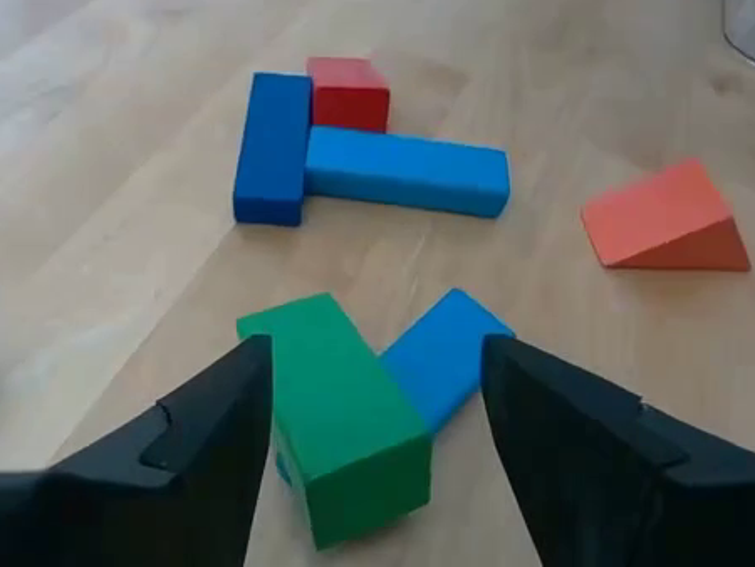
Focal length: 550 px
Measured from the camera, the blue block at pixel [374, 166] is 199 millimetres away.
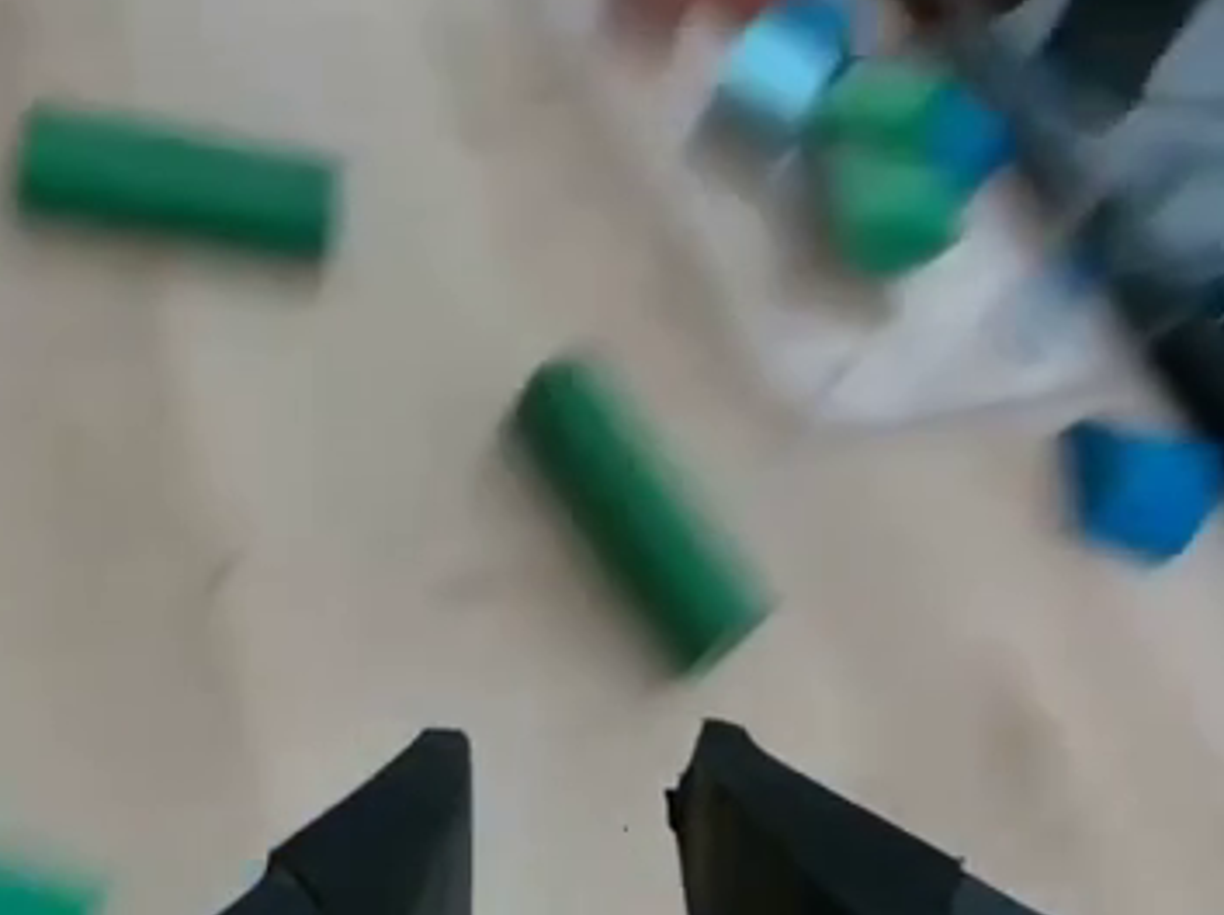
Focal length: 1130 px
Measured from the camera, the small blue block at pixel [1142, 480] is 306 millimetres away.
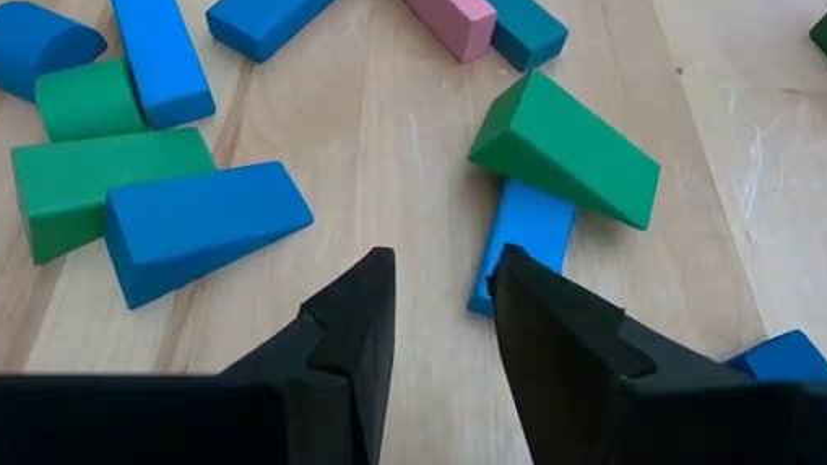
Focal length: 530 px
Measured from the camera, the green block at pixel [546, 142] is 169 millimetres away.
